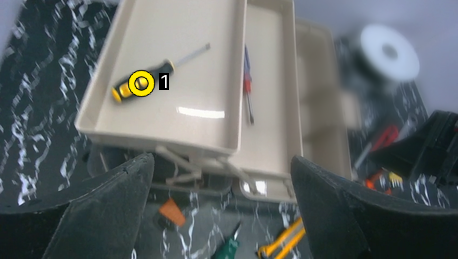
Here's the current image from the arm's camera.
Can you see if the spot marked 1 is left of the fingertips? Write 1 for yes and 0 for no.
1

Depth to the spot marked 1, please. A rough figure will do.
283 mm

